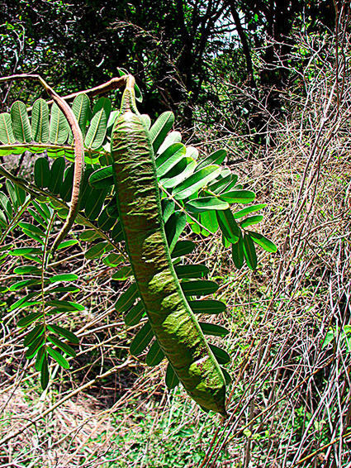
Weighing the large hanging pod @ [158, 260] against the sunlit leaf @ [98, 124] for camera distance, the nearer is the large hanging pod.
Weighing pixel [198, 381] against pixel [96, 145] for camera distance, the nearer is pixel [198, 381].
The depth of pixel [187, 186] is 55 cm.
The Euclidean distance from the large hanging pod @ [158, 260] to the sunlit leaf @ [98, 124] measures 18 cm.
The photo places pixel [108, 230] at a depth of 62 cm.
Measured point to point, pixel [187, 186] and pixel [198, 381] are 18 cm apart.
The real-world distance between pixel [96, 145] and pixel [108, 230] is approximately 9 cm.
